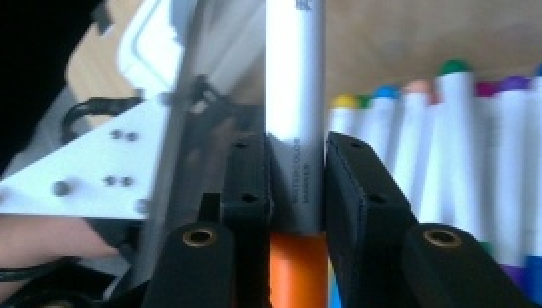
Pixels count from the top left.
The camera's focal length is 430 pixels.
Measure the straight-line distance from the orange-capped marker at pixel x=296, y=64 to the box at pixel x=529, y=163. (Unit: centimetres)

15

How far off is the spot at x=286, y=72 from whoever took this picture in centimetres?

10

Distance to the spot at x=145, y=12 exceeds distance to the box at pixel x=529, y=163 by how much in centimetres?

22

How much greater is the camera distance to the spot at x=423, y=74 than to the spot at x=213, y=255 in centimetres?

19

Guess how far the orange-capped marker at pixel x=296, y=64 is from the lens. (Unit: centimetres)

10

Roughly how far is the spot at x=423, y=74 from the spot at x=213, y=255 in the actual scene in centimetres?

22

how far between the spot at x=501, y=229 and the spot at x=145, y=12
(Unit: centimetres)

36

